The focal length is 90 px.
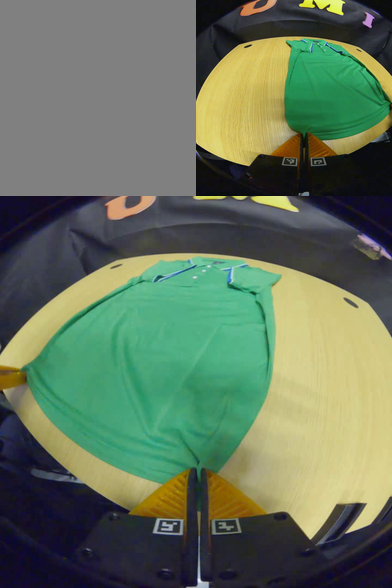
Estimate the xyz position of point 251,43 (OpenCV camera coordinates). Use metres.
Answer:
(-0.301, -0.402, 0.419)

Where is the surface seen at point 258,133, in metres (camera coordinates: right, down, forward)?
(-0.071, 0.075, 0.143)

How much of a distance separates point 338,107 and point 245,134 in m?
0.204

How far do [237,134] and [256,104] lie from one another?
0.087m

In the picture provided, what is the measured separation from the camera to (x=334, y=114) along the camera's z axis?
161 millimetres

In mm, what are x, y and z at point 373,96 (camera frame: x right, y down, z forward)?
(242, -9, 185)

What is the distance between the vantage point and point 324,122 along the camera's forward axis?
0.498ft

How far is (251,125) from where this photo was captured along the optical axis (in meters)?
0.152

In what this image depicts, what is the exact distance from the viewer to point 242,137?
0.136 meters

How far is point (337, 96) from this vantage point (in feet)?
0.613

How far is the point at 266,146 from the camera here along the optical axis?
129mm

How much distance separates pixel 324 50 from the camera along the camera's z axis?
31.8 centimetres

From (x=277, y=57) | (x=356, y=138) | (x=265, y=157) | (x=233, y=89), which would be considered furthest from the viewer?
(x=277, y=57)

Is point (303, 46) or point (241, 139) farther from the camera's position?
point (303, 46)

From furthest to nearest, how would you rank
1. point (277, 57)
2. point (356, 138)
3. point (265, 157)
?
point (277, 57)
point (356, 138)
point (265, 157)

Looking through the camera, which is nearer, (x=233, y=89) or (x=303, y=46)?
(x=233, y=89)

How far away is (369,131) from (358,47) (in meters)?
0.751

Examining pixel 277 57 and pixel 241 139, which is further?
pixel 277 57

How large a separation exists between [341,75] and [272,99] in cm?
21.3

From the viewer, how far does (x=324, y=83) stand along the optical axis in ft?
0.689

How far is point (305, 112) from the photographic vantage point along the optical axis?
166 mm

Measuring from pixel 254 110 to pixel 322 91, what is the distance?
0.158 meters

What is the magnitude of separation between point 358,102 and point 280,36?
0.628 meters
